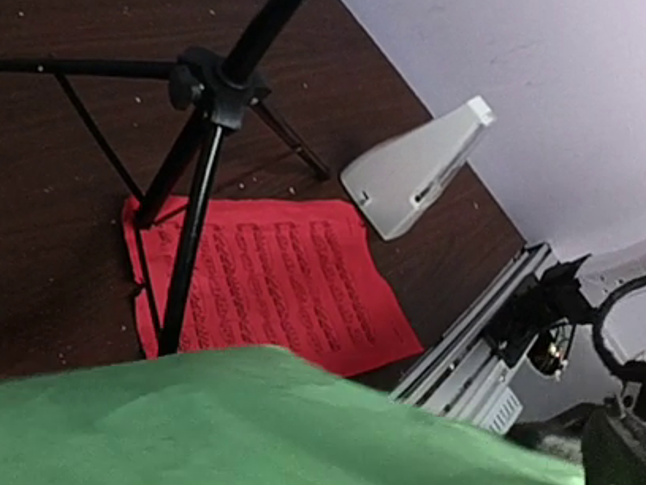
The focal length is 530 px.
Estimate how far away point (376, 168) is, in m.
0.650
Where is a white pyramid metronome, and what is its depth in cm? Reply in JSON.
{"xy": [395, 181], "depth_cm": 64.1}
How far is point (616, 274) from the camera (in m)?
0.579
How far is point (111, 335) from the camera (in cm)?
38.8
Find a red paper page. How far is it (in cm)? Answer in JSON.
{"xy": [285, 276], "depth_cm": 54.0}
